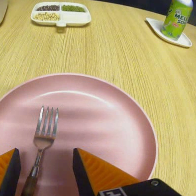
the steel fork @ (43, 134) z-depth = 19 cm.
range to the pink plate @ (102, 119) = 22 cm.
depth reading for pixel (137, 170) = 18 cm.
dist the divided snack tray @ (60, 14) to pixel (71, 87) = 28 cm.
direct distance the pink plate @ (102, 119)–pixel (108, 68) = 12 cm.
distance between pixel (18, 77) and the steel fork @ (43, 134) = 12 cm.
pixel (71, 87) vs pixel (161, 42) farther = Pixel (161, 42).
